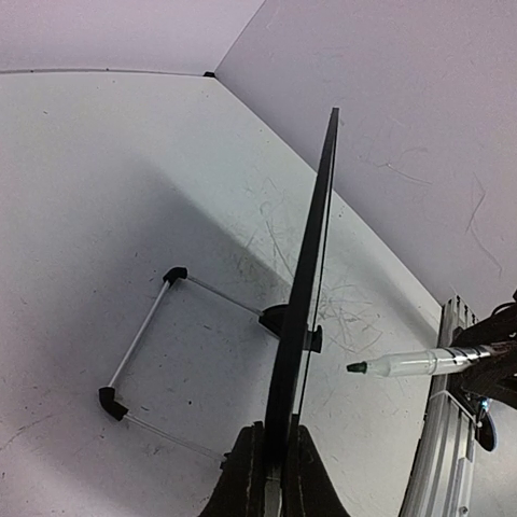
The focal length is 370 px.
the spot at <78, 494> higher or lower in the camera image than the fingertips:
Lower
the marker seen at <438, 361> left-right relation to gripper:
Right
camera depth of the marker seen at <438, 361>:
125 millimeters
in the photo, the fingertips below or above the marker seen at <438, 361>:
Below
